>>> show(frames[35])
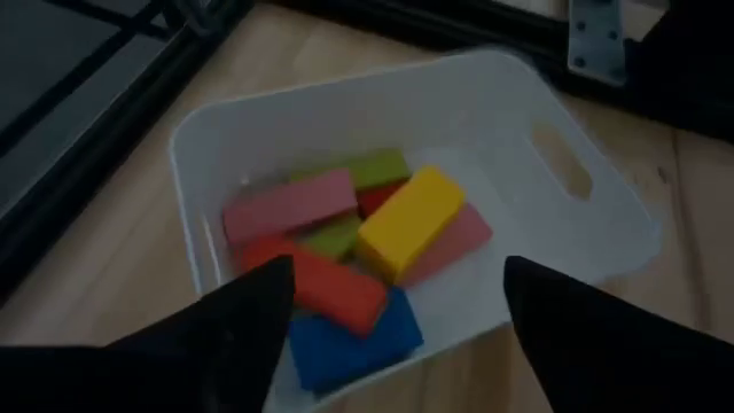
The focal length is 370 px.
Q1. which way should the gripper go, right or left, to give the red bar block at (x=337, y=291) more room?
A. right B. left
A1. A

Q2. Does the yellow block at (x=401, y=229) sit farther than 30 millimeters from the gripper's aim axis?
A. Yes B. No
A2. B

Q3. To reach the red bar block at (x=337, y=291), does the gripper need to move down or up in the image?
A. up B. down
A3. B

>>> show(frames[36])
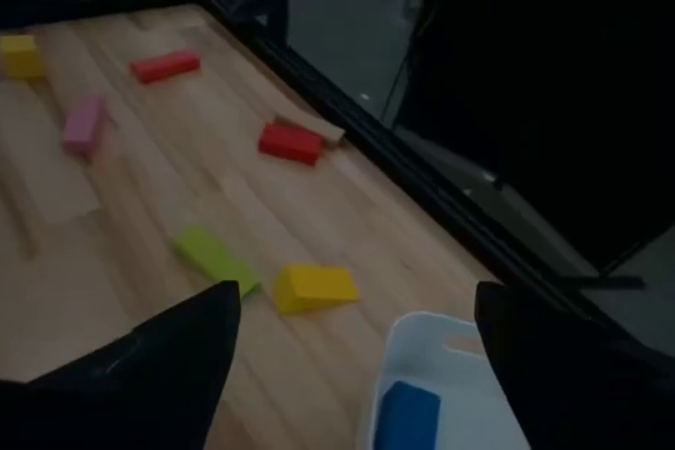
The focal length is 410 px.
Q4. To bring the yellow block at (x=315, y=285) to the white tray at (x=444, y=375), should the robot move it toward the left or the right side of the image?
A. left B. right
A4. B

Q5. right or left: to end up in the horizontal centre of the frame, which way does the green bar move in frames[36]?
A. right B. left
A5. A

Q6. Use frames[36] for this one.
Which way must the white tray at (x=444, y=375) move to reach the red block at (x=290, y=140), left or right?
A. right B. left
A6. B

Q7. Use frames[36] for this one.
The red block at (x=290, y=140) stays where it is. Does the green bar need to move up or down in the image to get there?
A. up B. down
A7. A

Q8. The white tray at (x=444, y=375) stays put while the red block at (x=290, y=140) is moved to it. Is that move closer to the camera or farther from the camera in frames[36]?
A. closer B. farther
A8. A

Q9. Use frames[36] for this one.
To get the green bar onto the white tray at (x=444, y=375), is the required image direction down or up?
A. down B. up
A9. A

